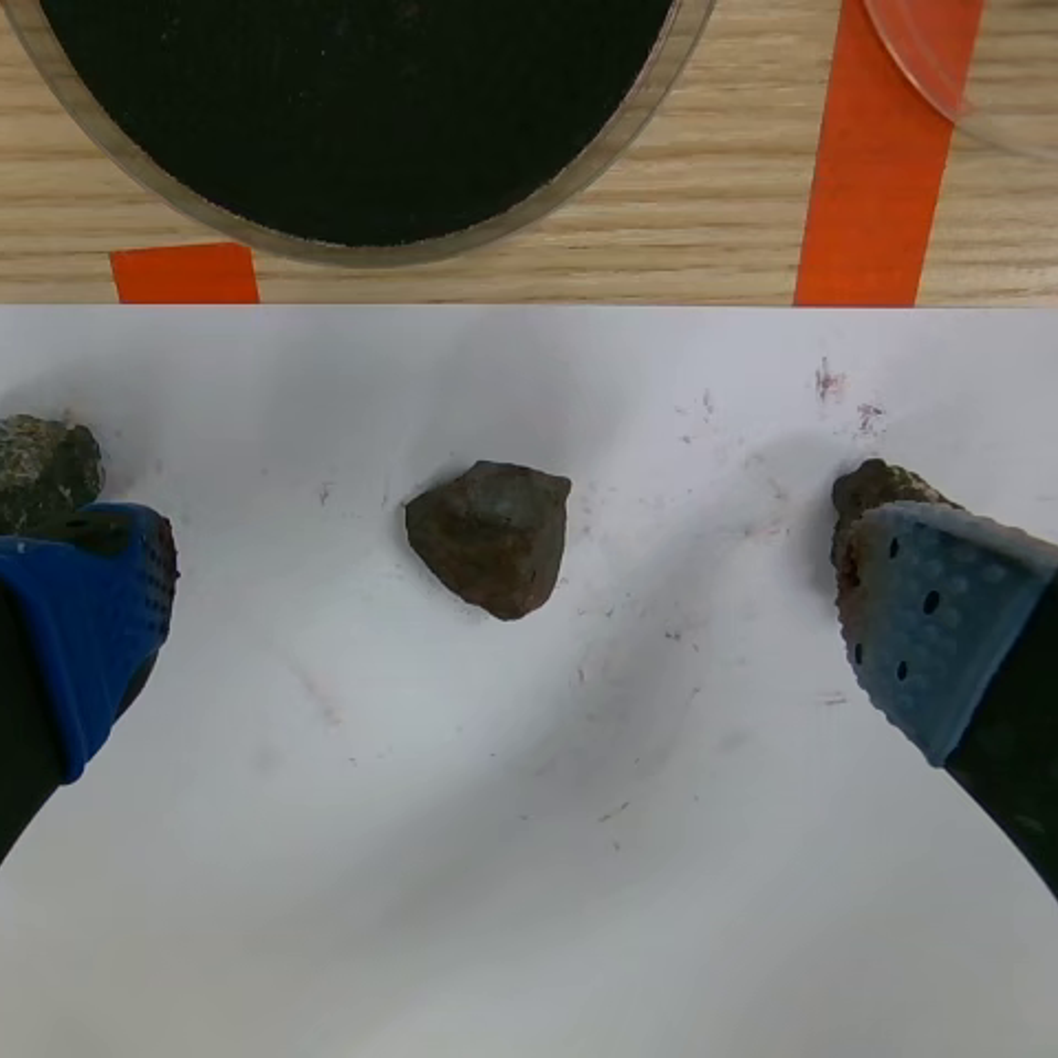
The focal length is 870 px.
If the robot picked up the grey rock at pixel (5, 477), it would carry it to the white paper at pixel (450, 884) by moving it to the right in the frame.
the on-screen vertical direction for getting the grey rock at pixel (5, 477) to the black-filled dish at pixel (364, 113) is up
The black-filled dish at pixel (364, 113) is the target; the vertical direction the brown rock at pixel (488, 536) needs to travel in the image is up.
direction to move the black-filled dish at pixel (364, 113) to reach the grey rock at pixel (5, 477), left or right: left
